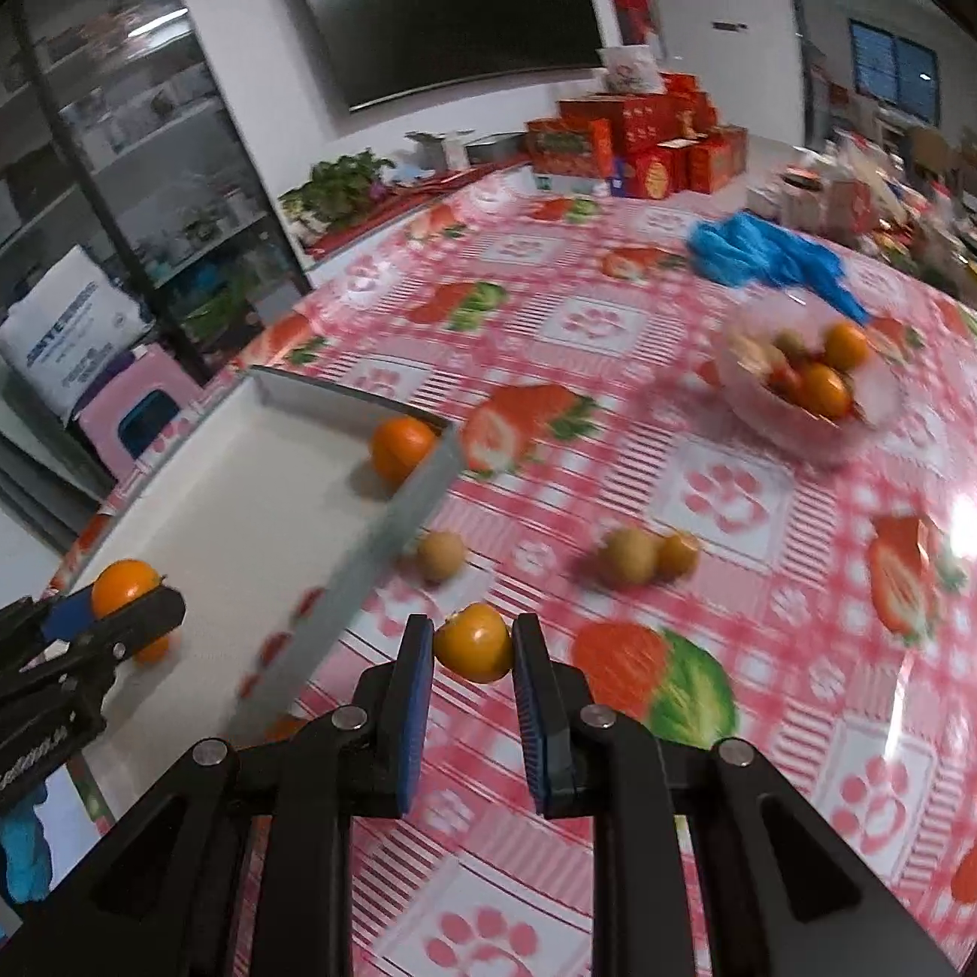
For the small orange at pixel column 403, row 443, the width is 0.036 m.
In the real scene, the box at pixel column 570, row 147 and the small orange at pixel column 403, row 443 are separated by 1.985 m, point to point.
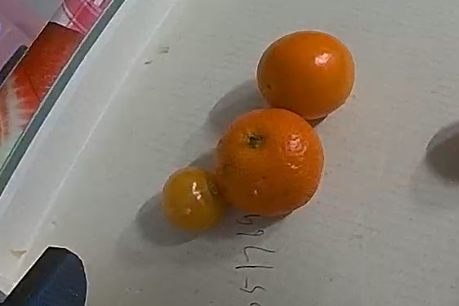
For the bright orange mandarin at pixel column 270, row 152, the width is 0.037 m.
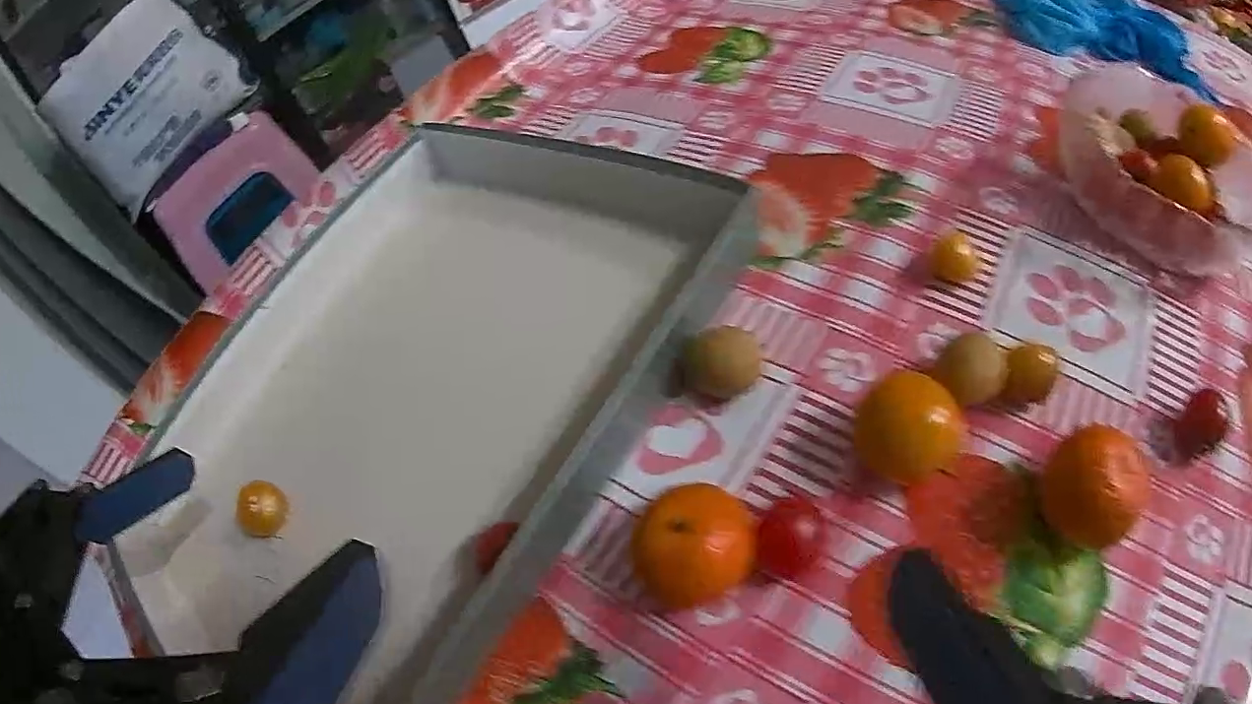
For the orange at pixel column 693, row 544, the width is 0.037 m.
